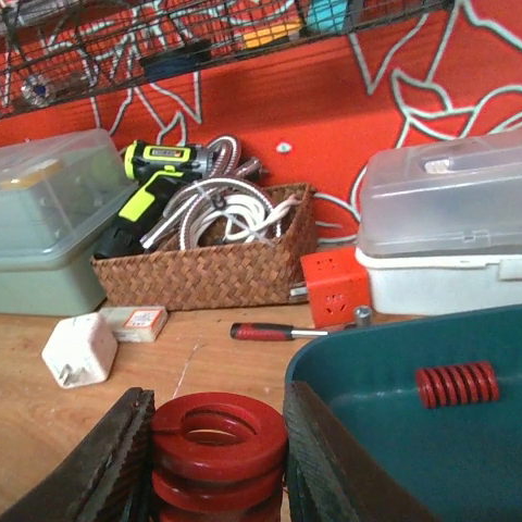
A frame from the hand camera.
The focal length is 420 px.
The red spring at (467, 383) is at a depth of 12.3 in.
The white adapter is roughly 3.2 in across.
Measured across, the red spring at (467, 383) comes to 1.1 in.
